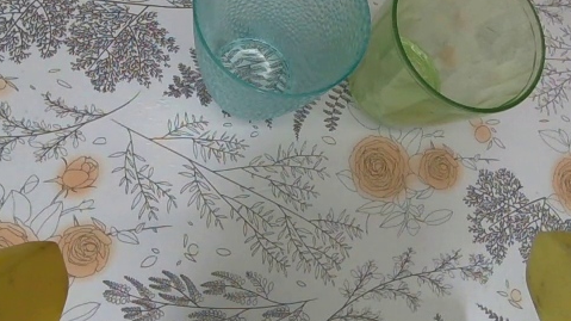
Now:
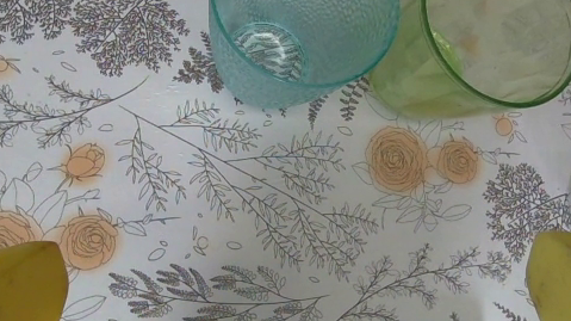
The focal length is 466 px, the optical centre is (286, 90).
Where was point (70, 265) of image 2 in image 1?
[67, 271]
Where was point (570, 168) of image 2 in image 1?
[548, 173]
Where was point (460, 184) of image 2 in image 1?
[441, 189]
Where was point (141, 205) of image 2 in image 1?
[133, 215]
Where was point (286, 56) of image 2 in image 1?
[272, 70]
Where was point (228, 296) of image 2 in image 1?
[218, 301]
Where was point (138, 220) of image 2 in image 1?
[131, 228]
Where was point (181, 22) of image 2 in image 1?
[171, 39]
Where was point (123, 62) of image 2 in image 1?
[116, 79]
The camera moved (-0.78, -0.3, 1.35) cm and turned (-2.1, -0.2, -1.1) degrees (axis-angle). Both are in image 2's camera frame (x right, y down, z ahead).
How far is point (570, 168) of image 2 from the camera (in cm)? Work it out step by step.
In image 1: (548, 173)
Lens distortion: small
Corrected for the turn = (548, 173) rotated by (2.1, 0.2, 1.1) degrees = (547, 161)
Parallax in x = 547 - 570 = -23 px
Pixels from centre = 547 - 286 = 261 px
Depth = (focal length * move right - pixels from centre * move ahead) / parallax = (466 * (-0.78) - 261 * 1.35) / (-23) = (-363.48 - 352.35) / (-23) = -715.83 / (-23) = 31.1 cm
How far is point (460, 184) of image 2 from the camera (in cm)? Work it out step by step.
In image 1: (441, 189)
Lens distortion: small
Corrected for the turn = (441, 189) rotated by (2.1, 0.2, 1.1) degrees = (440, 174)
Parallax in x = 440 - 460 = -20 px
Pixels from centre = 440 - 286 = 154 px
Depth = (focal length * move right - pixels from centre * move ahead) / parallax = (466 * (-0.78) - 154 * 1.35) / (-20) = (-363.48 - 207.9) / (-20) = -571.38 / (-20) = 28.6 cm
